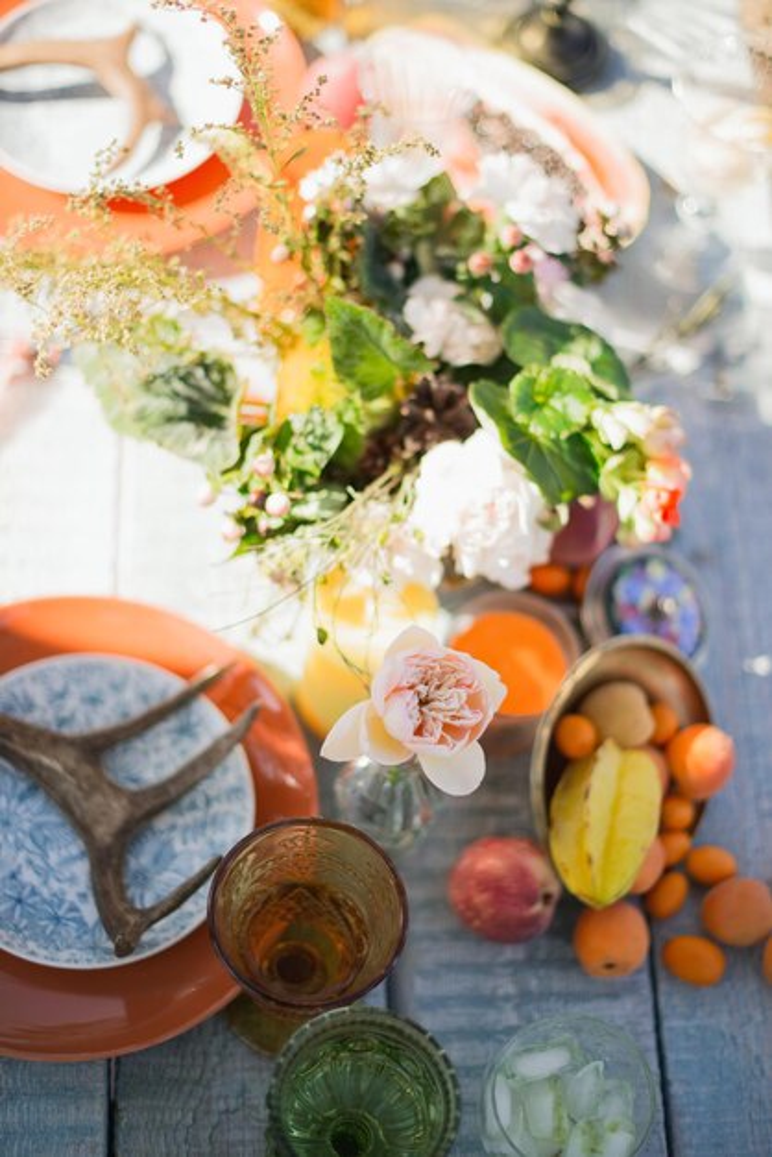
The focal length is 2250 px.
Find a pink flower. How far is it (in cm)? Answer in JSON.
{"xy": [423, 712], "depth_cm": 100.5}
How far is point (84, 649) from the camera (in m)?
1.178
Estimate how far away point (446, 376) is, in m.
1.178
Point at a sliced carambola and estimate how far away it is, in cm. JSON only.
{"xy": [604, 821], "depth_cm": 117.2}
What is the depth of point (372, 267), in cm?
117.6
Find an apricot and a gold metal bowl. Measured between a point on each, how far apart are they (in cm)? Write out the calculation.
Apricot: pixel (612, 939), depth: about 118.3 cm
Gold metal bowl: pixel (604, 669), depth: about 120.1 cm
Difference across the image: about 14.1 cm
Depth difference = 120.1 - 118.3 = 1.8 cm
Total distance = sqrt(difference across the image^2 + depth difference^2) = sqrt(14.1^2 + 1.8^2) = 14.2 cm
